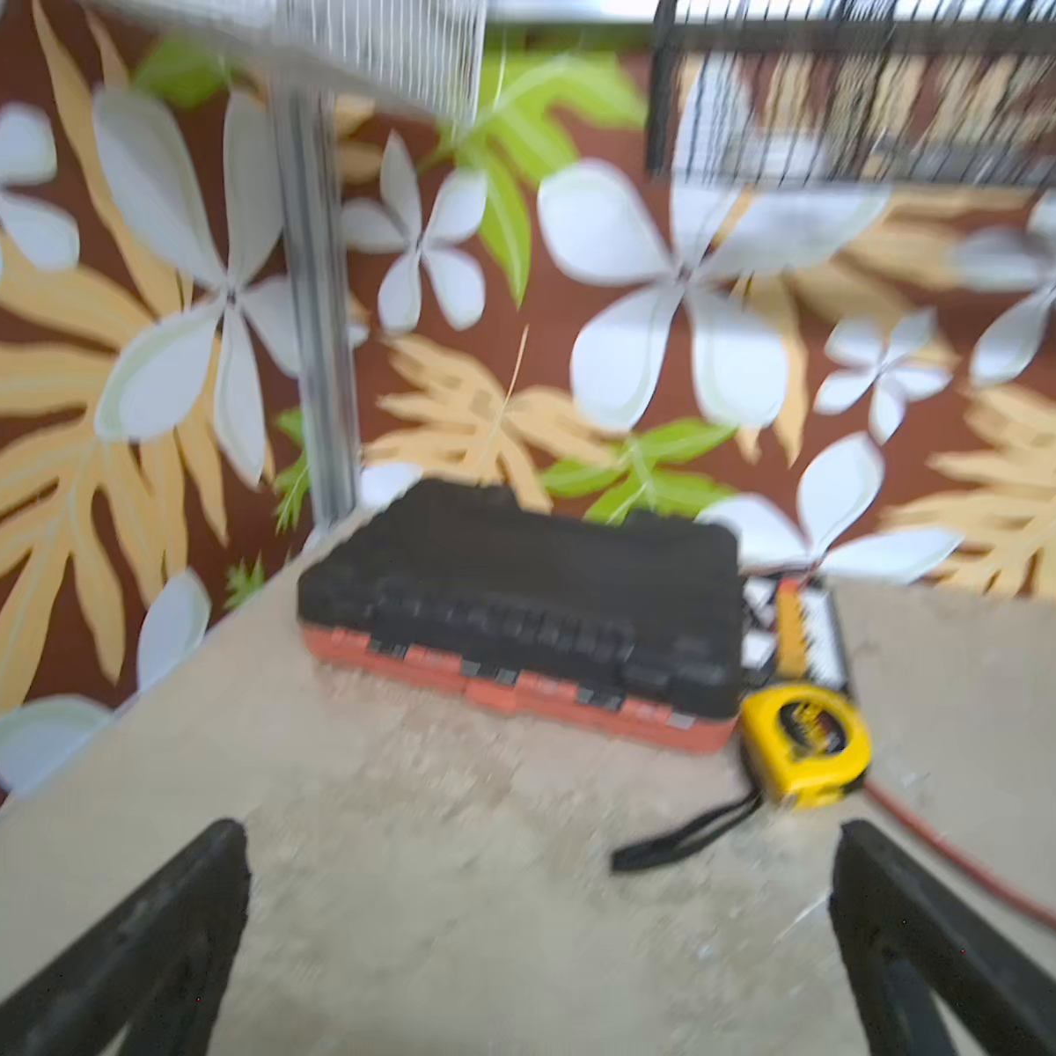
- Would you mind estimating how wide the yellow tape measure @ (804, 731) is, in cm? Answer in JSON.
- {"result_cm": 5.9}
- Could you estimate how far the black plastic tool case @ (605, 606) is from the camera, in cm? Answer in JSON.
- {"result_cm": 34.3}
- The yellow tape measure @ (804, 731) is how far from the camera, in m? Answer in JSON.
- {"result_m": 0.306}
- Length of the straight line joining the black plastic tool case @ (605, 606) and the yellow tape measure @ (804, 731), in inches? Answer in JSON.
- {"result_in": 4.7}
